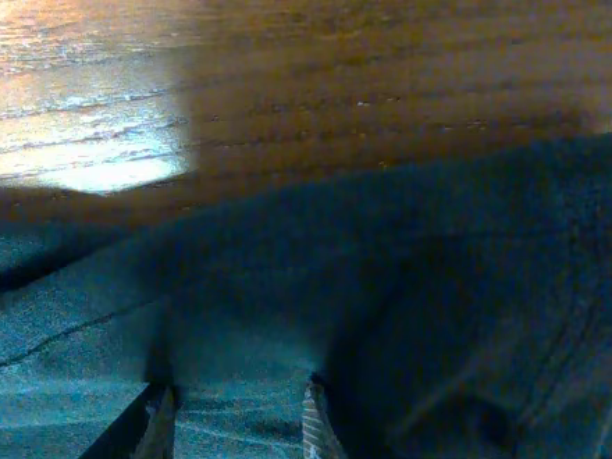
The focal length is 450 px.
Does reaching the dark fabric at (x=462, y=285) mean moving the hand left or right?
right
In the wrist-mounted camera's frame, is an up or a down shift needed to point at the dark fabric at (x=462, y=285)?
up
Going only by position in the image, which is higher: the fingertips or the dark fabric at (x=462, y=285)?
the dark fabric at (x=462, y=285)
